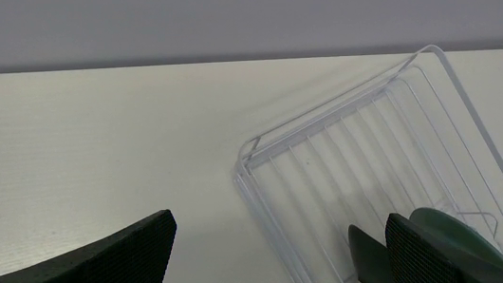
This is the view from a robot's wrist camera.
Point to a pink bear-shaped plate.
I'd need a view that shows the pink bear-shaped plate, and this one doesn't.
Locate a dark plate and estimate the distance from the camera (mm).
(370, 262), 369 mm
